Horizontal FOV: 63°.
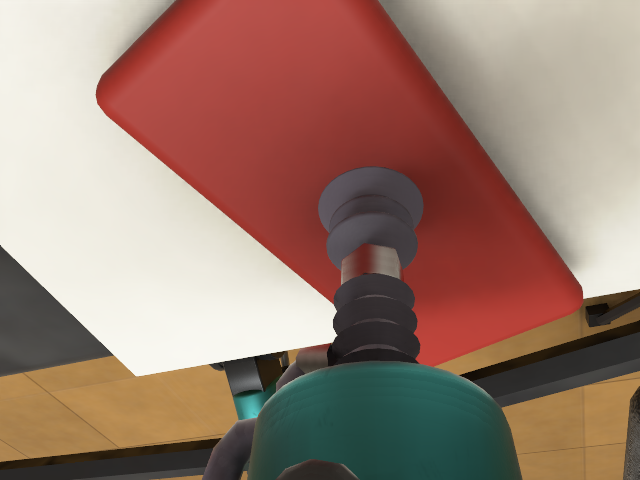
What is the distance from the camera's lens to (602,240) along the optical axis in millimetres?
153

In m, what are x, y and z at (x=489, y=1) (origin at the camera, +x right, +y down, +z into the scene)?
(0.035, -0.050, 0.109)

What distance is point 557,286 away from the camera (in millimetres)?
141

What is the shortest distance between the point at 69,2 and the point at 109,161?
41mm

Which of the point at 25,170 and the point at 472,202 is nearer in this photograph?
the point at 472,202

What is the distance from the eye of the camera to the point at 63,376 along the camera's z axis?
161.1 cm

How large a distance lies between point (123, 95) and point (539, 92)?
0.093m

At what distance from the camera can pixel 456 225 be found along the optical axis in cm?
12.7

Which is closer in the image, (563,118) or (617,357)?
(563,118)

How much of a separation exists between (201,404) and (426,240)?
5.579 ft

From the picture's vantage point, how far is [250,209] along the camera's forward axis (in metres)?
0.126

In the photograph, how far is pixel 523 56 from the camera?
0.382ft

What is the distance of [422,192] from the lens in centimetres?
12.1

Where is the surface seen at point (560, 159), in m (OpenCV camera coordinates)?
(0.062, -0.021, 0.134)

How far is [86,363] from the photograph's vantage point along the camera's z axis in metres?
1.557

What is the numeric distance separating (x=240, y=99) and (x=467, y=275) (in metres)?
0.075

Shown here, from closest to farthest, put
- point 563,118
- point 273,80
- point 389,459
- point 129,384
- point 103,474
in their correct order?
point 389,459 < point 273,80 < point 563,118 < point 103,474 < point 129,384

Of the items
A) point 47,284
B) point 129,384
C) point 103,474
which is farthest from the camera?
point 129,384

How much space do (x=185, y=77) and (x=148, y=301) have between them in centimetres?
9.9

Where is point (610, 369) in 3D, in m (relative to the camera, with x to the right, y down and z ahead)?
(0.101, 0.045, 0.181)

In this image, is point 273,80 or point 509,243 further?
point 509,243

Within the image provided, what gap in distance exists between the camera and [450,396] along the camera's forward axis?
0.068m
